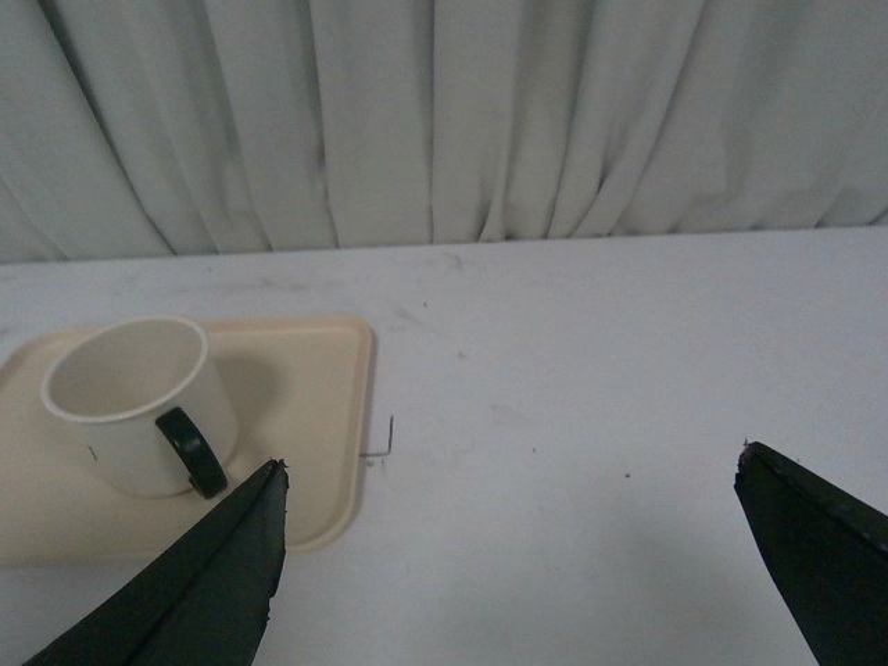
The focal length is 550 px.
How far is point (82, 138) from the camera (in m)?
0.476
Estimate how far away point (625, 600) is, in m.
0.312
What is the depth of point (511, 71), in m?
0.441
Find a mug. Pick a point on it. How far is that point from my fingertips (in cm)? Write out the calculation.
Where the fingertips would meet: pixel (488, 463), depth: about 10.0 cm
Mug: pixel (143, 450), depth: about 32.0 cm
Ahead = object depth - fingertip depth = 32.0 - 10.0 = 22.0 cm
Right of the fingertips: about -18.3 cm
Down from the fingertips: about 4.2 cm
Total distance = sqrt(ahead^2 + right^2 + down^2) = sqrt(22.0^2 + (-18.3)^2 + 4.2^2) = 28.9 cm
